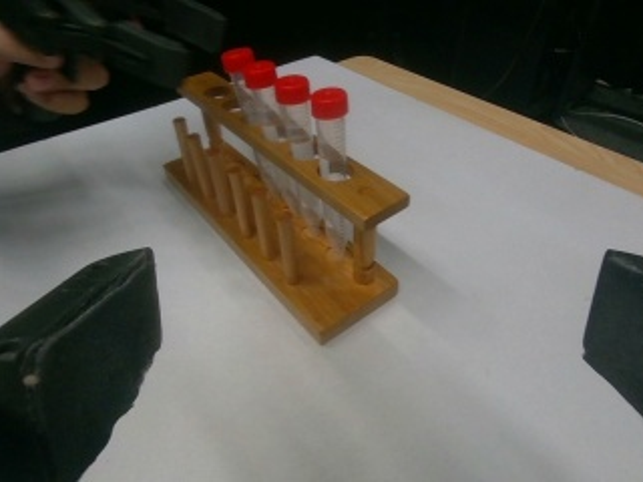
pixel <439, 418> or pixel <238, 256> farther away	pixel <238, 256>
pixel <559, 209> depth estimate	37 centimeters
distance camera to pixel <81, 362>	6 centimeters
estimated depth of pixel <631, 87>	185 centimeters
